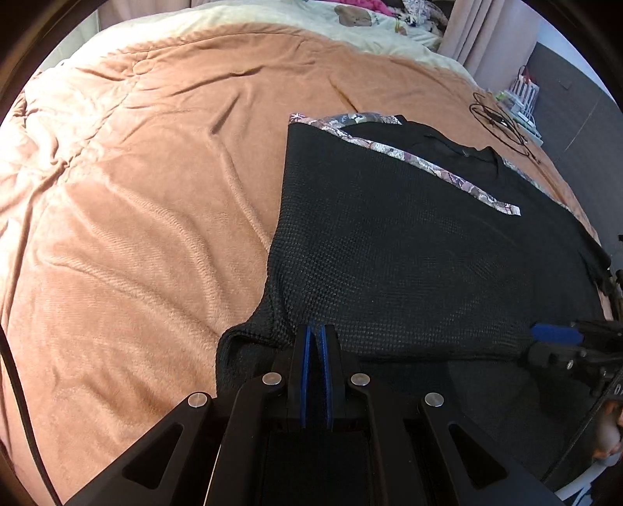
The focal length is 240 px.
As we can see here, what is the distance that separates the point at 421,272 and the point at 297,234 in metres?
0.081

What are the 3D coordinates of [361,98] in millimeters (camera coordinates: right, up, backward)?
(72, 248, -277)

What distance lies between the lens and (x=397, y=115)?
0.248 metres

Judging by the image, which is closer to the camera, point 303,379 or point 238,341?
point 303,379

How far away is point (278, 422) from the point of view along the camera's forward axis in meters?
0.064

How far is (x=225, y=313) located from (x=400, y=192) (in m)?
0.153

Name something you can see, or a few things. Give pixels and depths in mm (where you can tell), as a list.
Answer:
- orange blanket (136, 214): 143 mm
- curtain (486, 35)

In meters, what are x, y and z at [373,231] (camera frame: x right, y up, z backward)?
(0.040, 0.025, -0.150)

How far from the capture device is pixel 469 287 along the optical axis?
0.141 m

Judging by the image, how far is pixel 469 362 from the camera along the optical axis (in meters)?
0.123

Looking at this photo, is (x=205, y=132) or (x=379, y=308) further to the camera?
(x=205, y=132)

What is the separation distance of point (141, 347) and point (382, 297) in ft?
0.455

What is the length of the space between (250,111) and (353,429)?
11.76 inches

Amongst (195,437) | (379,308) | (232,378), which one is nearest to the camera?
(195,437)

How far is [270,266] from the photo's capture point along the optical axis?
0.129 metres

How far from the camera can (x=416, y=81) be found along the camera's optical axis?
0.372m

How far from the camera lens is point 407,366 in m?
0.119

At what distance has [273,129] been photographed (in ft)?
0.693
